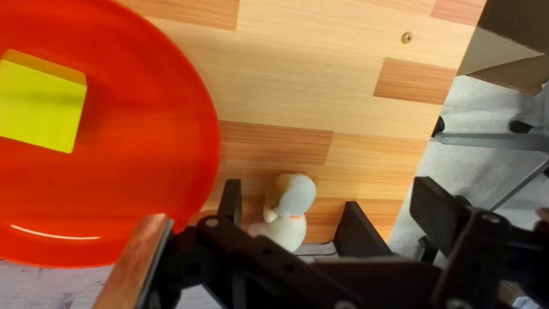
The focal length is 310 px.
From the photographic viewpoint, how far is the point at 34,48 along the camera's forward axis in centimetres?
18.0

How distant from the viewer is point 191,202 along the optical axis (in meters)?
0.24

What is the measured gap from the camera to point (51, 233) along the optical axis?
0.23m

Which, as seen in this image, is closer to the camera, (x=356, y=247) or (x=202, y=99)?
(x=202, y=99)

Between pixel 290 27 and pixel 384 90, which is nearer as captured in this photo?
pixel 290 27

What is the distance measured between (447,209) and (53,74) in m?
0.20

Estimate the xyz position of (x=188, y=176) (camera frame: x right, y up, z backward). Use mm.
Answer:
(-64, -15, -233)

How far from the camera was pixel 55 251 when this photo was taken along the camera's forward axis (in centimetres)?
22.3

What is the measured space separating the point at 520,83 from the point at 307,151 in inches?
21.54

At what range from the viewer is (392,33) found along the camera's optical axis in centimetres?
22.2

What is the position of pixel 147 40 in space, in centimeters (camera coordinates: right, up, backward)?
(-7.6, 6.8, -18.7)

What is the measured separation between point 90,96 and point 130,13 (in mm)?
59

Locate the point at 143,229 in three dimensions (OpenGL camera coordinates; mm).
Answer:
(-44, -25, -105)

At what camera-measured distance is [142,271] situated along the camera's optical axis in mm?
85

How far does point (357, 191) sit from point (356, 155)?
36 mm

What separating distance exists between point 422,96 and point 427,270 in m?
0.19

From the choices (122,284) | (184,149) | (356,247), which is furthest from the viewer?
(356,247)

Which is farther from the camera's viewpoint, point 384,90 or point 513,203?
point 513,203

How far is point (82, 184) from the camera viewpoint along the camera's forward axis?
219mm

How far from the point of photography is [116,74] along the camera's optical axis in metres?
0.20

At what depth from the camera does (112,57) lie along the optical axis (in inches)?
7.48

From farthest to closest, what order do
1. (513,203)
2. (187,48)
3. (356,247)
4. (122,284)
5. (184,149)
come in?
(513,203), (356,247), (184,149), (187,48), (122,284)

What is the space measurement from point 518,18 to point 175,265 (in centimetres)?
66.0
